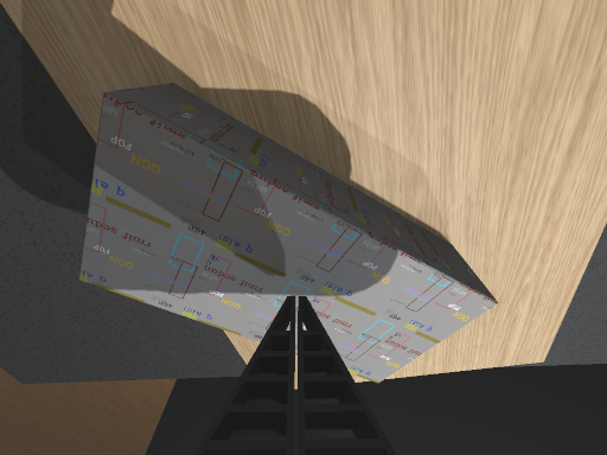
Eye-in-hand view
the spot at (528, 44) depth (from camera) = 11.7 cm.
lens-to-box at pixel (261, 236) distance = 11.3 cm.
range to the spot at (307, 108) = 13.3 cm.
the spot at (350, 65) range from camera = 12.3 cm.
camera-to-spot at (454, 52) distance = 11.9 cm.
camera proximity the spot at (428, 366) vs the spot at (242, 289) = The spot at (242, 289).
the spot at (555, 27) range from camera = 11.3 cm.
